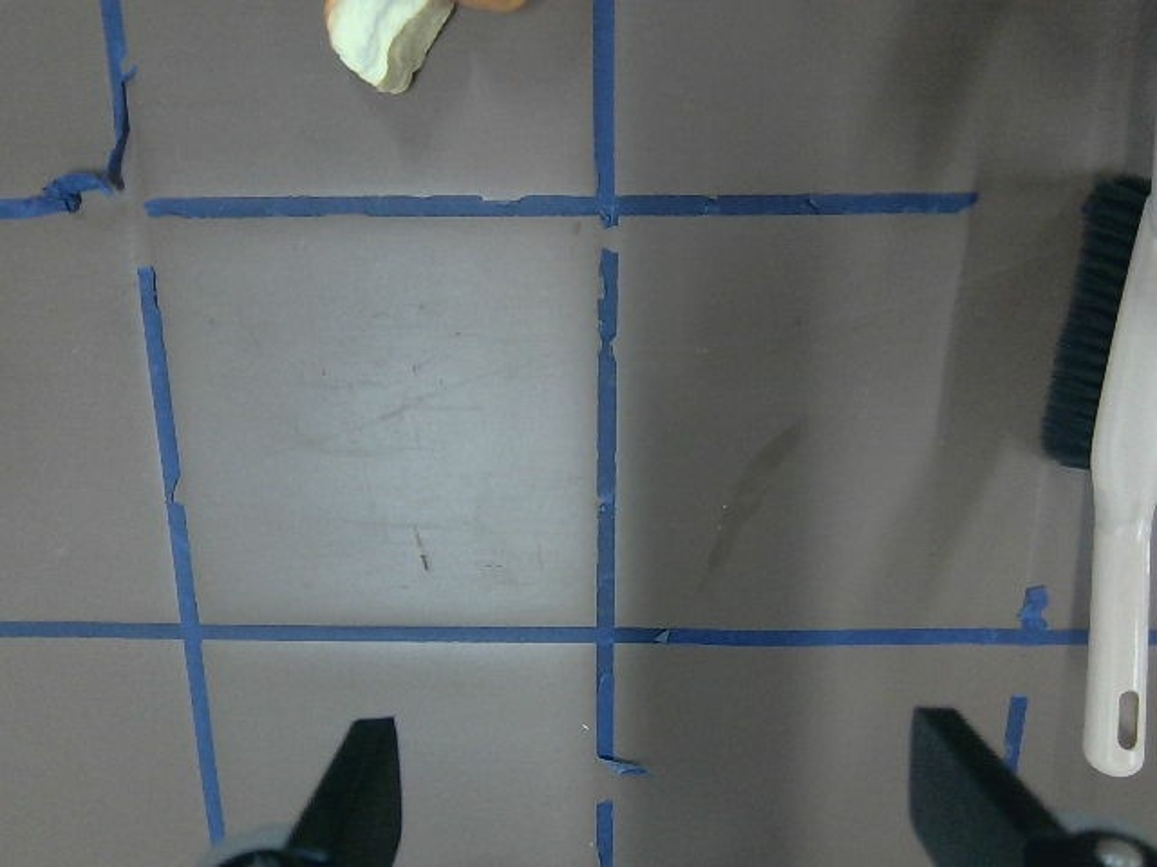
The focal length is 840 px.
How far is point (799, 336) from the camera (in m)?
0.43
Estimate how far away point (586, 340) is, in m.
0.44
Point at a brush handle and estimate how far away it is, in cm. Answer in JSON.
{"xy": [1118, 613], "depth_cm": 39.2}
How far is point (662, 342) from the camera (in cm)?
43.8
